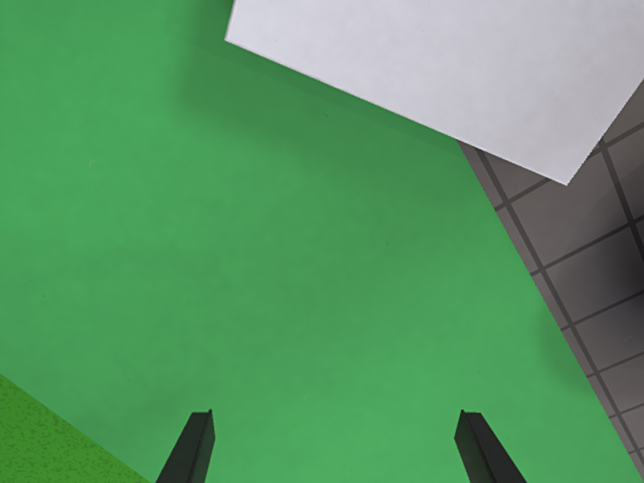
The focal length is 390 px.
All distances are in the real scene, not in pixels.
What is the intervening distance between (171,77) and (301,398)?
0.20 metres

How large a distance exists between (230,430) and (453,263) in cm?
19.2

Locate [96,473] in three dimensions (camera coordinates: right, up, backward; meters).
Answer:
(-0.750, -0.770, -1.300)

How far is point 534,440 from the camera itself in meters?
0.28

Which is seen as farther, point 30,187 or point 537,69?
point 30,187

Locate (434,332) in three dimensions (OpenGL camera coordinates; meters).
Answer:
(0.067, -0.055, -0.235)

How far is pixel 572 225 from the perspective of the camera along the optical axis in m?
0.20

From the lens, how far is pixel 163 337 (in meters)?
0.24

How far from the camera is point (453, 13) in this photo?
0.13 m

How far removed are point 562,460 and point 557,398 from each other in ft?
0.23

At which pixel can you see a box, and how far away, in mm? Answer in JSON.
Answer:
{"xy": [468, 65], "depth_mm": 138}

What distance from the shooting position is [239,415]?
0.879 ft

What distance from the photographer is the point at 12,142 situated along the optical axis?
0.18 meters

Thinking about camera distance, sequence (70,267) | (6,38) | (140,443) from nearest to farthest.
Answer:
1. (6,38)
2. (70,267)
3. (140,443)

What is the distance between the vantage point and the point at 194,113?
175 millimetres

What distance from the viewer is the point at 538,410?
0.27m

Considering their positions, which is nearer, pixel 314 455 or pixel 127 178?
pixel 127 178

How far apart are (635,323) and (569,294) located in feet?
0.17
